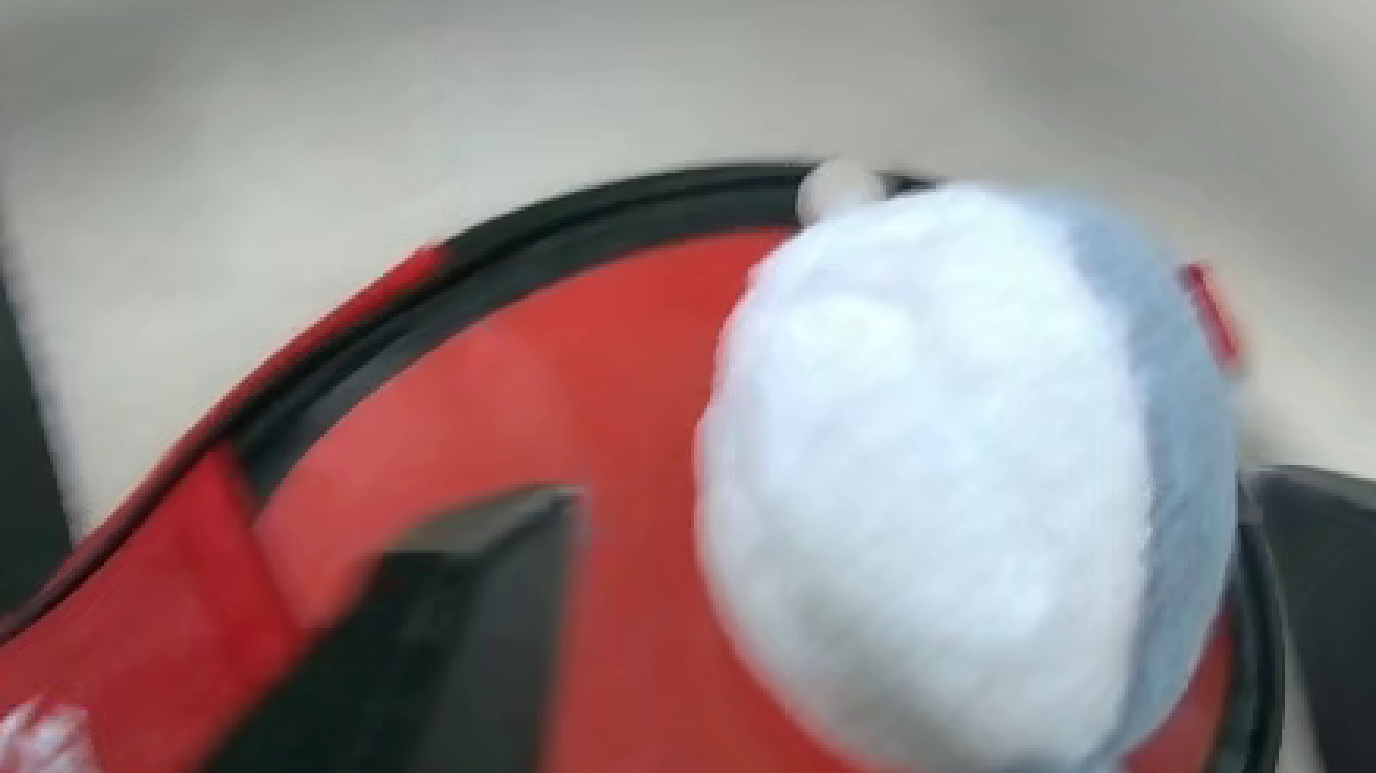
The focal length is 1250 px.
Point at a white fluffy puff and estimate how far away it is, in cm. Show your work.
Position in the image: (922, 454)
Edges: (698, 483), (1148, 483)
Span in pixels = 1148 - 698 = 450 px
Real span ≈ 5.4 cm
Depth = focal length * real span / span in pixels = 1250 * 5.4 / 450 = 15.0 cm
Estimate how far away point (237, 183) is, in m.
0.26
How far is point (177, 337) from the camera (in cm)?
24.2
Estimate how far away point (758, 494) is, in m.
0.15
